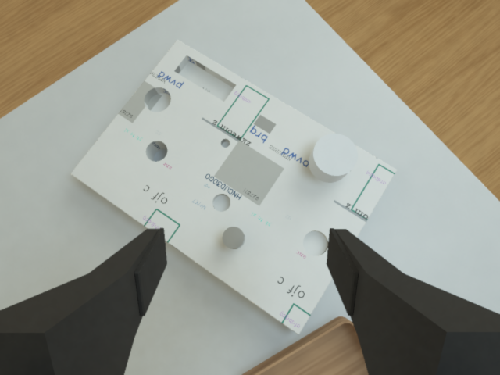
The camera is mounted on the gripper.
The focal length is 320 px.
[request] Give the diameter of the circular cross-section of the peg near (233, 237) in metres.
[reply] 0.015 m
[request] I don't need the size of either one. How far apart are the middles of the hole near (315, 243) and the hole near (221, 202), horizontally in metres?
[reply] 0.075 m
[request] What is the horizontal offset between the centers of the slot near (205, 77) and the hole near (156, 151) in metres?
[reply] 0.072 m
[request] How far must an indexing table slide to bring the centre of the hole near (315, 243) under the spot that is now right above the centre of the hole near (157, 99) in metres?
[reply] 0.168 m
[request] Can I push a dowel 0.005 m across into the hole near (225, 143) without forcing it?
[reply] yes
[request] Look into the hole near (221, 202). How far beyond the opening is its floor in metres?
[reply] 0.006 m
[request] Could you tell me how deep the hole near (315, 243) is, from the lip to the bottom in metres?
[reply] 0.005 m
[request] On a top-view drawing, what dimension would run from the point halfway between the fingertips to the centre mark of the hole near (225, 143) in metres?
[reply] 0.085 m
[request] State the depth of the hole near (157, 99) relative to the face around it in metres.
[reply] 0.010 m
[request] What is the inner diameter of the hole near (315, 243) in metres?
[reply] 0.018 m
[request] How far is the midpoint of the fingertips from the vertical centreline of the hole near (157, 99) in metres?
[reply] 0.143 m
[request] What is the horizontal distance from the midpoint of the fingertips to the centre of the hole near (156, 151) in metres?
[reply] 0.107 m
